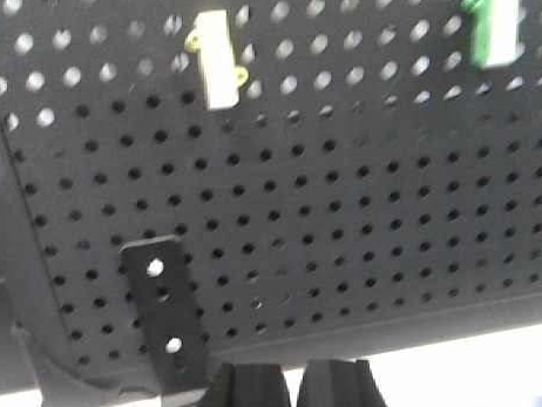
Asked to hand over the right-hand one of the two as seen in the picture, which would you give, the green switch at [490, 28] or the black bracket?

The green switch

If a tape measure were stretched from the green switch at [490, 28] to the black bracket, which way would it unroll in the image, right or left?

Left

